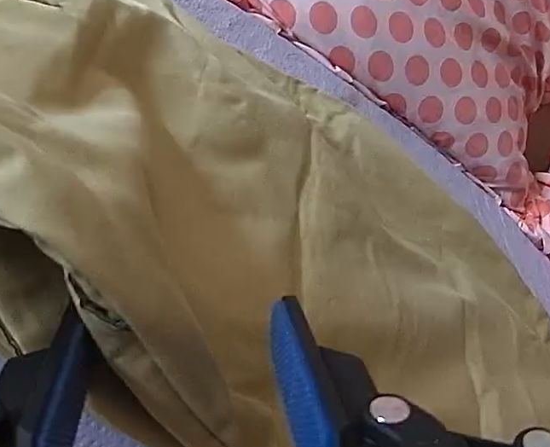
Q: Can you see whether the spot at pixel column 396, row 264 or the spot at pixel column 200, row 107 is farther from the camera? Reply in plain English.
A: Looking at the spot at pixel column 396, row 264 and the spot at pixel column 200, row 107, the one further back is the spot at pixel column 396, row 264.
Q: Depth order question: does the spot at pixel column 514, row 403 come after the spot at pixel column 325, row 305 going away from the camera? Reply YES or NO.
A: YES
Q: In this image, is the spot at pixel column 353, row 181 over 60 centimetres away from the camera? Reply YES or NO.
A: NO
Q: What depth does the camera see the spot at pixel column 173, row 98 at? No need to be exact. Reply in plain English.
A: The spot at pixel column 173, row 98 appears at a camera distance of 21 centimetres.
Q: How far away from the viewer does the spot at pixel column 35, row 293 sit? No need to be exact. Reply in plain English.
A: The spot at pixel column 35, row 293 appears at a camera distance of 12 centimetres.
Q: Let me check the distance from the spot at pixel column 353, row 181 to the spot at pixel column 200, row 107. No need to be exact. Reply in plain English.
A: Going straight from the spot at pixel column 353, row 181 to the spot at pixel column 200, row 107 covers 11 centimetres.
